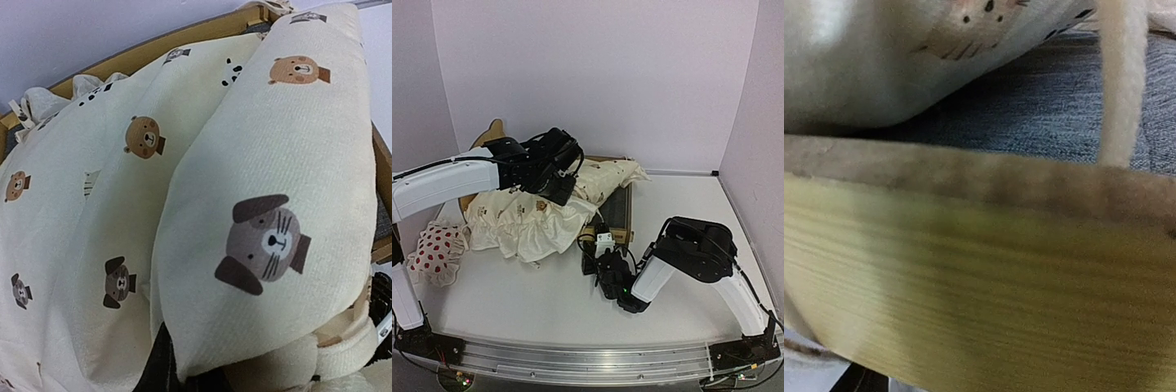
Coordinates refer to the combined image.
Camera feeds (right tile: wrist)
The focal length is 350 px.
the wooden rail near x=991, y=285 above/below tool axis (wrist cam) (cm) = up 5.5
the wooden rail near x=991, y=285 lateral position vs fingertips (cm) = right 0.6
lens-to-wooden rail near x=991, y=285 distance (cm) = 4.7
